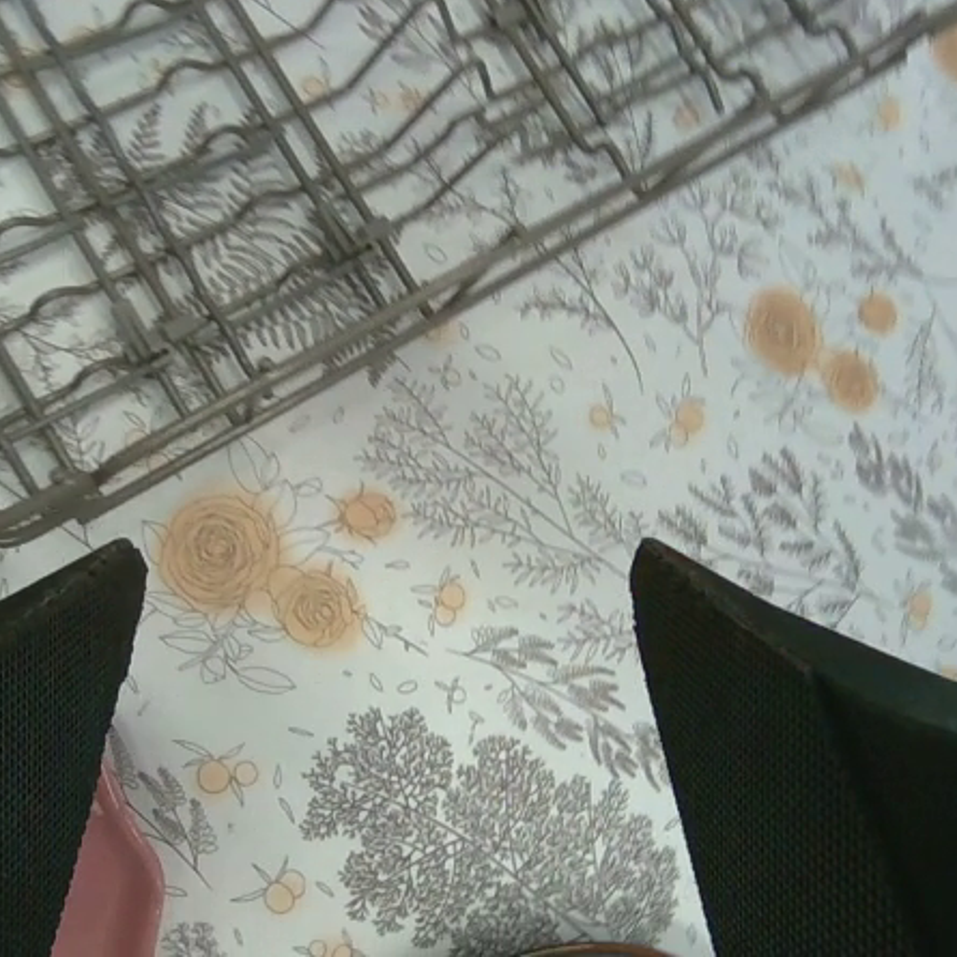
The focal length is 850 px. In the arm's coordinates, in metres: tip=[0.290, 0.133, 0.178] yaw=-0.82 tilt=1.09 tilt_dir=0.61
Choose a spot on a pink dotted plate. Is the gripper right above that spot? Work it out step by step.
Pink dotted plate: at (112, 915)
Where the gripper would land: (276, 590)
Gap right in the picture ≈ -0.051 m
Gap up in the picture ≈ -0.103 m
Picture right, in the arm's axes = (cos(yaw), sin(yaw)) = (cos(-0.82), sin(-0.82)) = (0.682, -0.731)
Picture up, in the arm's axes = (-sin(yaw), cos(yaw)) = (0.731, 0.682)
Move = gap right * picture right + gap up * picture up = -0.051 * (0.682, -0.731) + (-0.103) * (0.731, 0.682) = (-0.110, -0.033) m
Target = tip + move = (0.290, 0.133) + (-0.110, -0.033) = (0.180, 0.100) m
Distance to move = sqrt((-0.110)^2 + (-0.033)^2) = 0.115 m
Lined up (within 0.02 m)? 0.115 >= 0.02, so no
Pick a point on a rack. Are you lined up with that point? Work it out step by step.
Rack: at (93, 192)
Where the gripper would land: (276, 590)
Gap right in the picture ≈ -0.071 m
Gap up in the picture ≈ 0.140 m
Picture right, in the arm's axes = (cos(yaw), sin(yaw)) = (cos(-0.82), sin(-0.82)) = (0.682, -0.731)
Picture up, in the arm's axes = (-sin(yaw), cos(yaw)) = (0.731, 0.682)
Move = gap right * picture right + gap up * picture up = -0.071 * (0.682, -0.731) + 0.140 * (0.731, 0.682) = (0.054, 0.147) m
Target = tip + move = (0.290, 0.133) + (0.054, 0.147) = (0.344, 0.280) m
Distance to move = sqrt(0.054^2 + 0.147^2) = 0.157 m
Lined up (within 0.02 m)? 0.157 >= 0.02, so no
